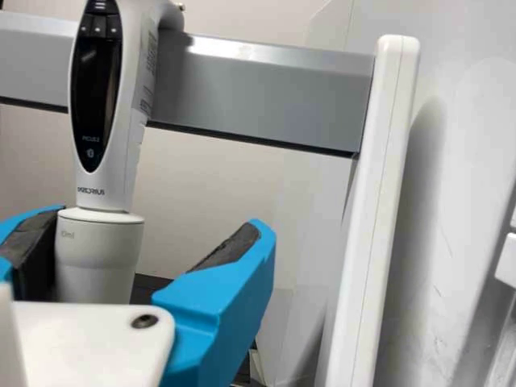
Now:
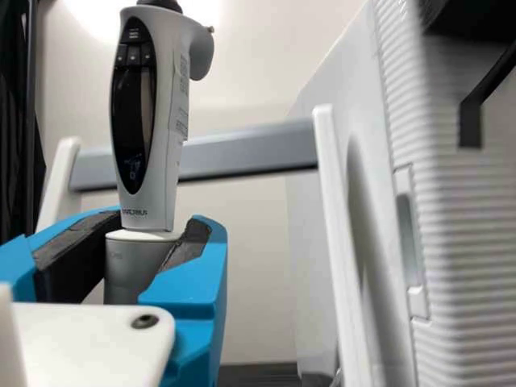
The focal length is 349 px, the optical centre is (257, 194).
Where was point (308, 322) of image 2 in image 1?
[279, 284]
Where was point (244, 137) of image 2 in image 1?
[239, 64]
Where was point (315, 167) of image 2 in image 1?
[355, 154]
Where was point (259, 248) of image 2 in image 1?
[246, 167]
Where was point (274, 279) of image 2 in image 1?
[255, 205]
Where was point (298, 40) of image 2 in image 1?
out of view
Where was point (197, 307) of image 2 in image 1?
on the gripper
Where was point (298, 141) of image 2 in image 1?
[336, 99]
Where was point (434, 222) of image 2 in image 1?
out of view
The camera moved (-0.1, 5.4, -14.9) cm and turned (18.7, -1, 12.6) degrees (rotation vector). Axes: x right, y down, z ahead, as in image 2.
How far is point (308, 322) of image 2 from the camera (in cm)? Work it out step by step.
Match in image 1: (279, 284)
Lens distortion: small
Without the rotation = (279, 284) rotated by (-18.7, 1, -12.6) degrees = (325, 412)
Parallax in y = 412 − 322 = 90 px
Pixels from centre = 412 − 194 = 218 px
Depth = (focal length × move down − pixels from centre × move ahead) / parallax = (349 × 5.4 − 218 × (-14.9)) / 90 = (1884.6 − (-3248.2)) / 90 = 5132.8 / 90 = 57.0 cm
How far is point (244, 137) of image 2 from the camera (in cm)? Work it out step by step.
Match in image 1: (239, 64)
Lens distortion: small
Without the rotation = (239, 64) rotated by (-18.7, 1, -12.6) degrees = (232, 189)
Parallax in y = 189 − 137 = 52 px
Pixels from centre = 189 − 194 = -5 px
Depth = (focal length × move down − pixels from centre × move ahead) / parallax = (349 × 5.4 − (-5) × (-14.9)) / 52 = (1884.6 − 74.5) / 52 = 1810.1 / 52 = 34.8 cm
